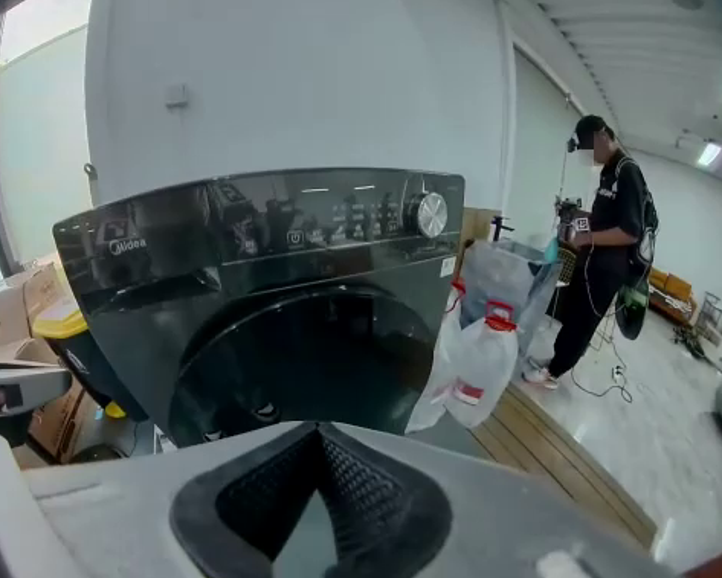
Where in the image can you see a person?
(606,244)

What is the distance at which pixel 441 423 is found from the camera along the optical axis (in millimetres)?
825

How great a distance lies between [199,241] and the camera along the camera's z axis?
0.676ft

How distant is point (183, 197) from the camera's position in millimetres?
185

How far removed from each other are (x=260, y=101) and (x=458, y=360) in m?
1.186

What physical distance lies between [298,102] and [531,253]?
166.0 centimetres

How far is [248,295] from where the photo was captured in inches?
9.90

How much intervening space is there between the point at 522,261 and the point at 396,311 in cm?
121.6

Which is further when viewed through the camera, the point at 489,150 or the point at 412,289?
the point at 489,150

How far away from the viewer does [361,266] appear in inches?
12.29

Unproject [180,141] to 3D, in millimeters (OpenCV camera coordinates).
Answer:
(-640, -575, 624)

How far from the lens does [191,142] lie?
64.8cm

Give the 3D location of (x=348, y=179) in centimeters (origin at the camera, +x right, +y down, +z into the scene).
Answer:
(-1.2, -13.0, 26.2)

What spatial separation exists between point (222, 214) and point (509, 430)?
51.91 inches

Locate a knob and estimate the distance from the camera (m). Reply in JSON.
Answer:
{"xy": [431, 214], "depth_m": 0.323}

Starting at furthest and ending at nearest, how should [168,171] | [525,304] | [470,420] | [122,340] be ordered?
1. [525,304]
2. [470,420]
3. [168,171]
4. [122,340]

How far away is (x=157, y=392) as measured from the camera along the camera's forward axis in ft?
0.790

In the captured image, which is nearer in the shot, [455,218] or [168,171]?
[455,218]

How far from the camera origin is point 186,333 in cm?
23.1
